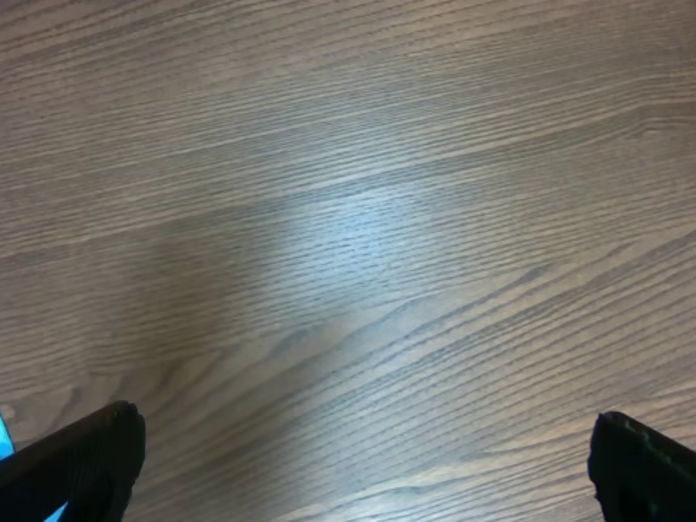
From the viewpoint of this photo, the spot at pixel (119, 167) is three hundred fifteen millimetres away.
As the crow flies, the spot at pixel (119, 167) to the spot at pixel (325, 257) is one hundred forty-seven millimetres.
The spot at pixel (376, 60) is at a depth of three hundred thirty-eight millimetres.
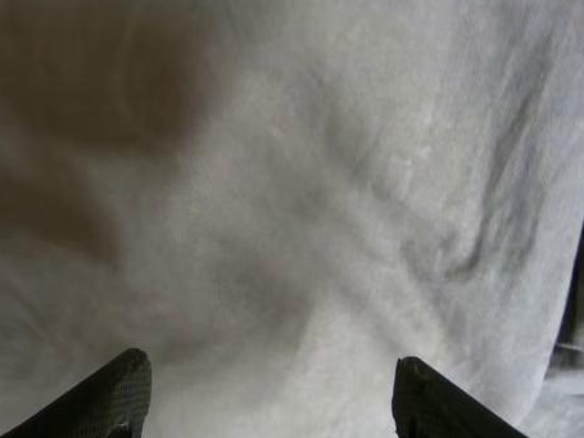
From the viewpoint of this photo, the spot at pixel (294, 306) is one hundred forty-five millimetres away.
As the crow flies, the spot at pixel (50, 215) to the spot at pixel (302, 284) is eighty millimetres.
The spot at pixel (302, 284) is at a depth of one hundred forty-two millimetres.
